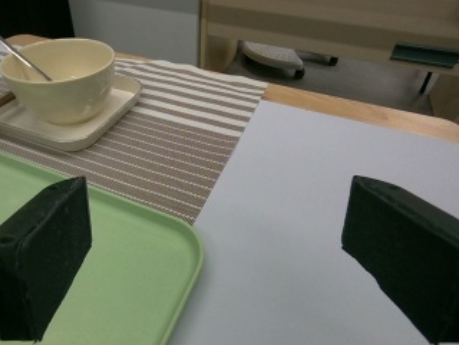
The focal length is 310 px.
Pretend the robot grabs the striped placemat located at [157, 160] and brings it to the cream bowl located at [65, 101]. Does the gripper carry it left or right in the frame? Left
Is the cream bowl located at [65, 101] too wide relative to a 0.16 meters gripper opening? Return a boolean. False
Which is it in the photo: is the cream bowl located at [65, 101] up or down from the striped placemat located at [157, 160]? Up
